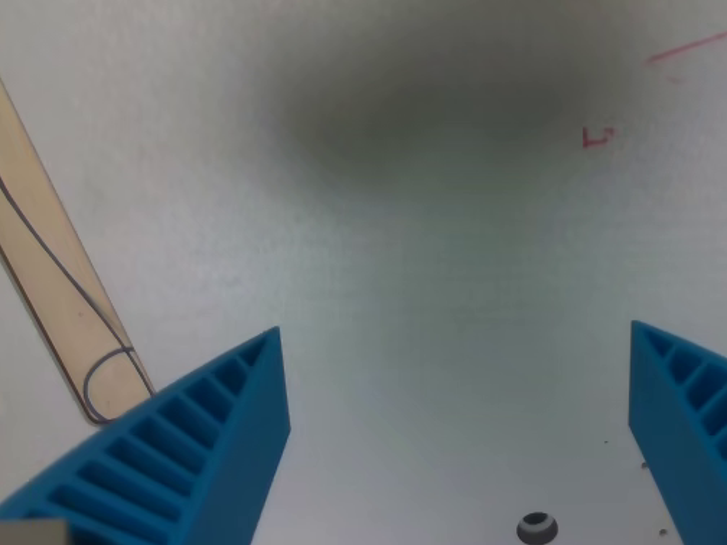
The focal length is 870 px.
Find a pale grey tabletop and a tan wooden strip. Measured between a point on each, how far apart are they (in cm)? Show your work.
Pale grey tabletop: at (459, 260), depth ≈ 34.2 cm
Tan wooden strip: at (49, 237), depth ≈ 33.3 cm
Gap in the image plane ≈ 15.5 cm
Depth gap = 34.2 − 33.3 = 0.9 cm
Straight-line distance = √(gap in the image plane² + depth gap²) = √(15.5² + 0.9²) = 15.5 cm
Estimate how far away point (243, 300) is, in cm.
34.6
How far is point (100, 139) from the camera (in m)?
0.32
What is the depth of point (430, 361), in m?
0.36
